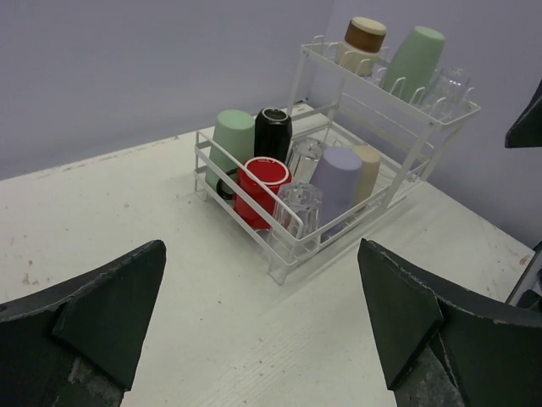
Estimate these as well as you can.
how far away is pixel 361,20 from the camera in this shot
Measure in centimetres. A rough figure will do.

59 centimetres

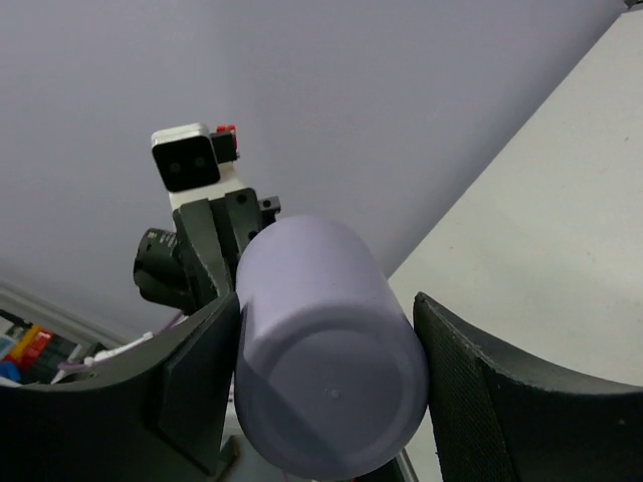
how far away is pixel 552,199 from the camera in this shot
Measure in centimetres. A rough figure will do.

54 centimetres

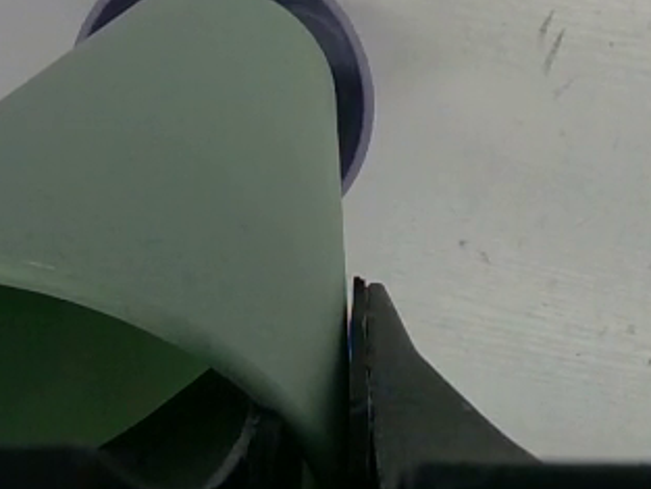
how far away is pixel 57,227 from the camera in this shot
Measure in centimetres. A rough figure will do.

8 centimetres

